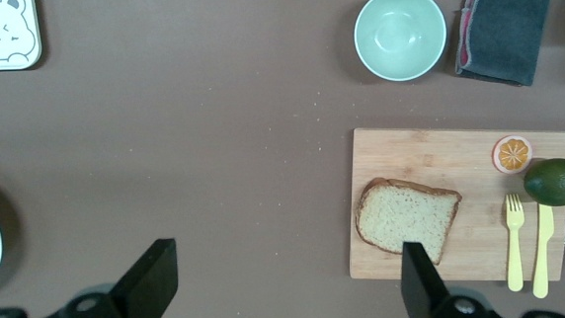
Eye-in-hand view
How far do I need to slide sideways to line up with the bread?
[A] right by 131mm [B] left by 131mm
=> A
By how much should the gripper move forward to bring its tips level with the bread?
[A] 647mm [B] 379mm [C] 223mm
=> B
